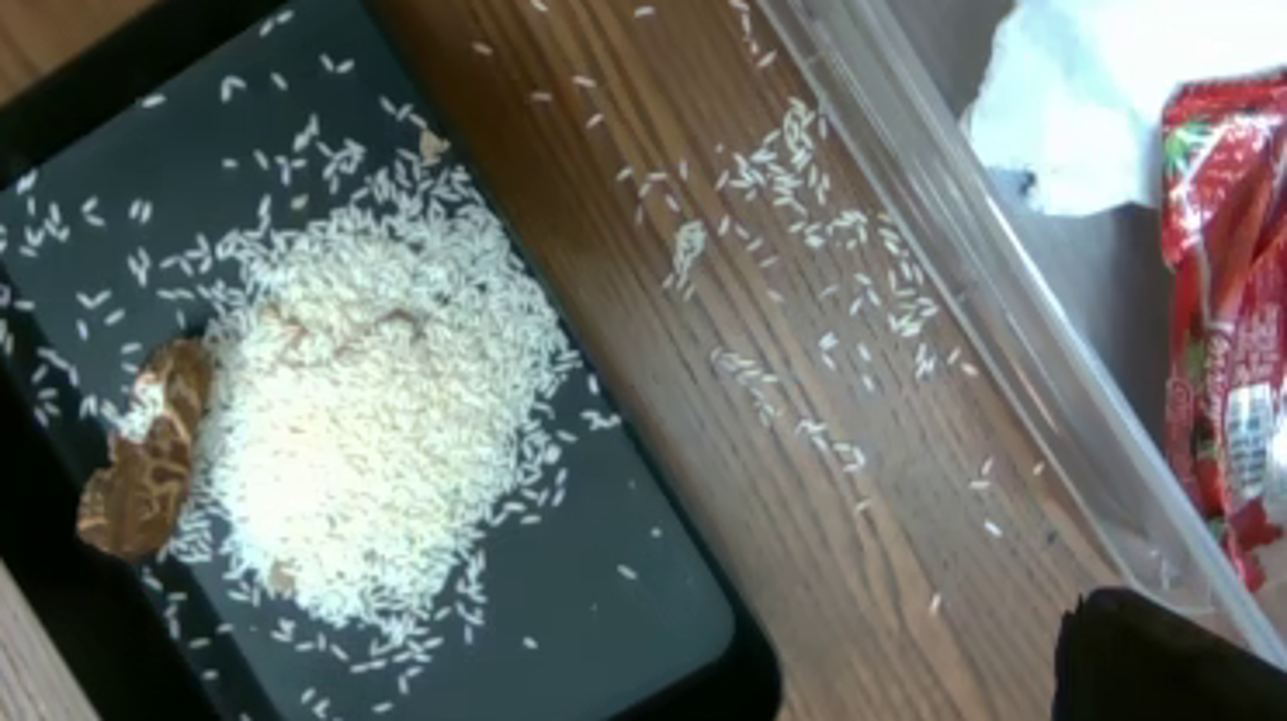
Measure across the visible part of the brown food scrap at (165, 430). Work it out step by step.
True size ≈ 6.8 cm
Edges: (108, 552), (204, 348)
Size in pixels = sqrt((204 - 108)^2 + (552 - 348)^2) = 225 px
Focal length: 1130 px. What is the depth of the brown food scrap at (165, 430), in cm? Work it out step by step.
Depth = focal length * true size / size in pixels = 1130 * 6.8 / 225 = 34.2 cm
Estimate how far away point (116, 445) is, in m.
0.35
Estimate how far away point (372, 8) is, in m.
0.35
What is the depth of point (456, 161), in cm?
35.2
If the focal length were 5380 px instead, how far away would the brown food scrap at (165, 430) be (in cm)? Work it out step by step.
Depth = focal length * true size / size in pixels = 5380 * 6.8 / 225 = 162.6 cm
